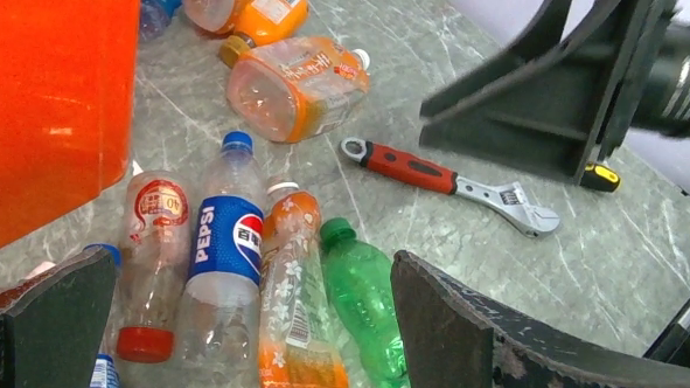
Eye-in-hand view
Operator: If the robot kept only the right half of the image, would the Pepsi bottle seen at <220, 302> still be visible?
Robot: no
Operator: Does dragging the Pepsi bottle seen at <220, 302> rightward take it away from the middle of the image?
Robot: no
